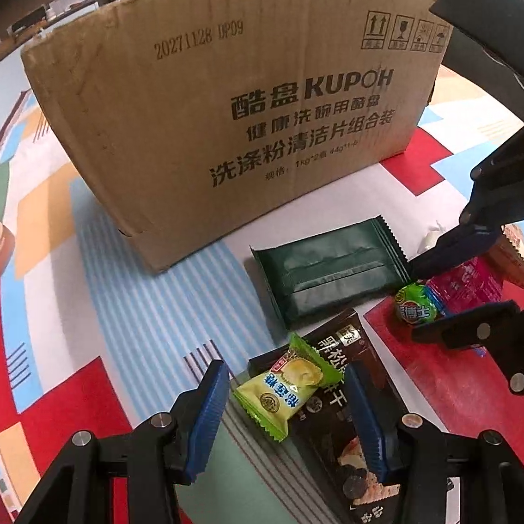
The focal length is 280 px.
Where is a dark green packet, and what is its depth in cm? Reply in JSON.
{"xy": [311, 275], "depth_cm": 16.2}
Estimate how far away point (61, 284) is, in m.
0.167
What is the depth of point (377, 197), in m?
0.198
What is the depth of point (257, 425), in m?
0.138
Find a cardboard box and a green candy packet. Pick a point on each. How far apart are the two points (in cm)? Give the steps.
Cardboard box: at (201, 104), depth ≈ 9.0 cm
Green candy packet: at (275, 394), depth ≈ 11.7 cm
Difference across the image ≈ 12.2 cm
Depth difference = 11.7 - 9.0 = 2.7 cm
Distance = √(difference across the image² + depth difference²) = √(12.2² + 2.7²) = 12.5 cm
